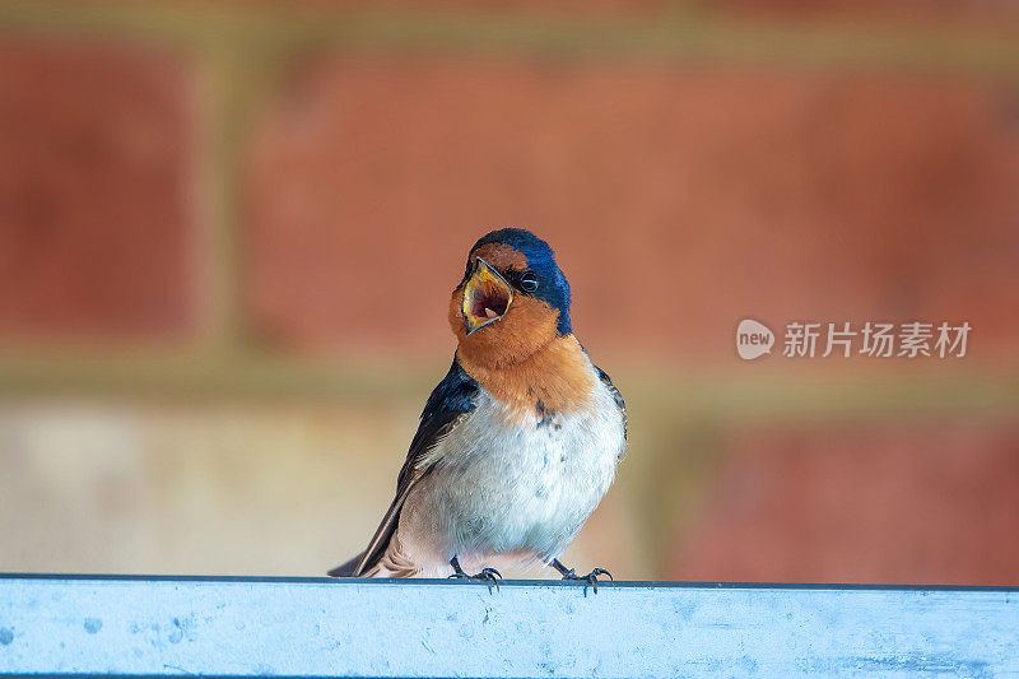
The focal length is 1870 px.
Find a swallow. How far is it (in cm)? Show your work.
Location: (502, 429)
Endpoints: (464, 577), (550, 249)
Apparent size = sqrt((550 - 464)^2 + (577 - 249)^2) = 339 px
Real size ≈ 8.8 cm
Distance from the camera = focal length * real size / apparent size = 1870 * 8.8 / 339 = 48.5 cm
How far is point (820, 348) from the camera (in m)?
0.555
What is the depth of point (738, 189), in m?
0.562
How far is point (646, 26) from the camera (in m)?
0.565
